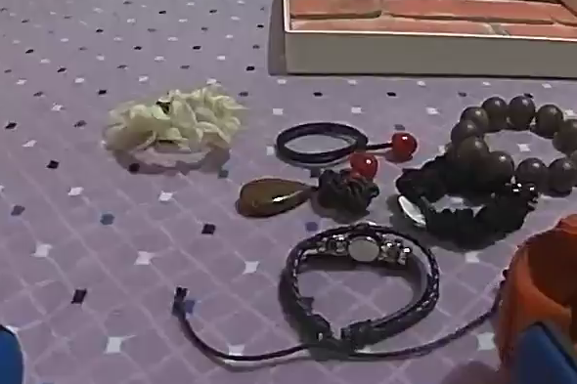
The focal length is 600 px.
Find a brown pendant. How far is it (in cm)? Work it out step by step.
Location: (266, 196)
Endpoints: (238, 197), (309, 197)
Apparent span = 309 - 238 = 71 px
Physical span ≈ 3.8 cm
Distance = focal length × physical span / apparent span = 600 × 3.8 / 71 = 32.1 cm
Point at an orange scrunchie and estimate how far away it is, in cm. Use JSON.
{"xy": [576, 263], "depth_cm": 18.0}
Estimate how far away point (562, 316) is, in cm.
17.8
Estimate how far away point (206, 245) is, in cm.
29.3
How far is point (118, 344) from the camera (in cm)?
24.3
